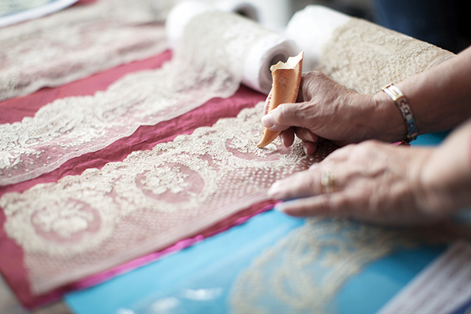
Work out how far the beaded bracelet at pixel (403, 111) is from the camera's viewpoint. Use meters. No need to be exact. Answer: 0.55 meters
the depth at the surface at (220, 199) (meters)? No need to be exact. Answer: 0.52 meters
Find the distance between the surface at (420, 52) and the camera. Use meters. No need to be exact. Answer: 0.61 meters
